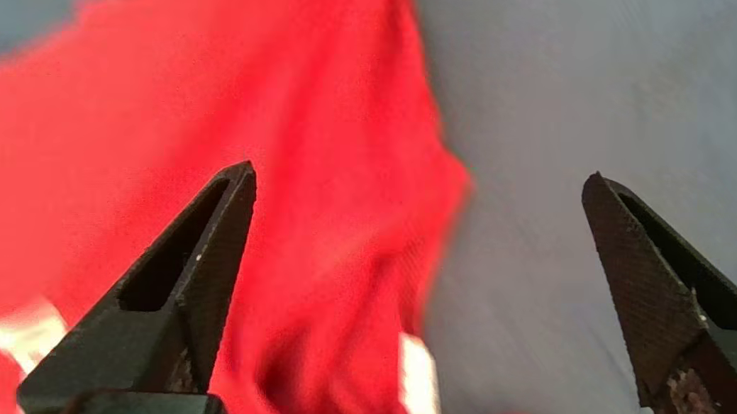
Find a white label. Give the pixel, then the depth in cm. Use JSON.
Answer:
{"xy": [418, 381], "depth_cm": 23.1}

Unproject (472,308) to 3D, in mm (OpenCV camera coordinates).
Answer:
(53, 52, 236)

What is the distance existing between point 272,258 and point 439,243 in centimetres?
8.7

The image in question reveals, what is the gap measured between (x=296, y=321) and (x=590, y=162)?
169mm

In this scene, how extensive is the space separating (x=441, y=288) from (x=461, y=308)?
0.014 m

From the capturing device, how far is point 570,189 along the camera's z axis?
22.8 centimetres

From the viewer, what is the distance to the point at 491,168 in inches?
9.20

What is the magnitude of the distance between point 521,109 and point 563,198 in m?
0.050

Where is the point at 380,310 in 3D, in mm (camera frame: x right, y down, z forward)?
(6, 52, 232)

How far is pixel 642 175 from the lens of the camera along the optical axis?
0.724 ft

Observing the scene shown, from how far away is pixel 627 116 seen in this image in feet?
0.726

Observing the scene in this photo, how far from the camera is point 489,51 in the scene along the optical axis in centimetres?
22.7

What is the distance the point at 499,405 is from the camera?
231 mm

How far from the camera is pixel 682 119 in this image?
0.217m

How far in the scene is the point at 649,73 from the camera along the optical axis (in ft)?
0.715
